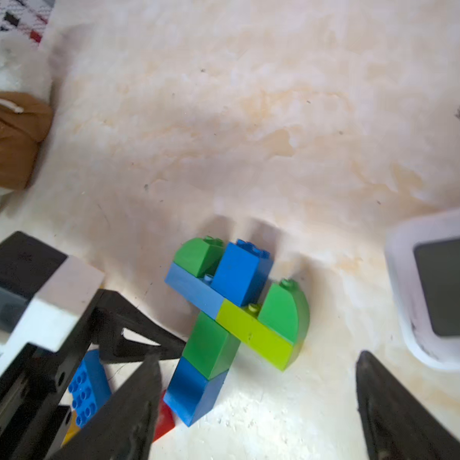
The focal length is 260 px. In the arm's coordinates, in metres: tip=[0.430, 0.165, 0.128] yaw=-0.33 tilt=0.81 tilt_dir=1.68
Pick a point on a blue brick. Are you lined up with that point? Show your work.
Blue brick: pixel (241, 275)
Spot straight below the gripper: (316, 334)
Gap right in the picture ≈ -0.049 m
Gap up in the picture ≈ 0.041 m
Picture right, in the arm's axes = (cos(yaw), sin(yaw)) = (cos(-0.33), sin(-0.33)) = (0.946, -0.324)
Picture up, in the arm's axes = (-sin(yaw), cos(yaw)) = (0.324, 0.946)
Move = gap right × picture right + gap up × picture up = -0.049 × (0.946, -0.324) + 0.041 × (0.324, 0.946) = (-0.033, 0.055) m
Goal = tip + move = (0.430, 0.165) + (-0.033, 0.055) = (0.397, 0.220) m
Distance to move = √((-0.033)² + 0.055²) = 0.064 m
Lined up (within 0.02 m)? 0.064 ≥ 0.02, so no
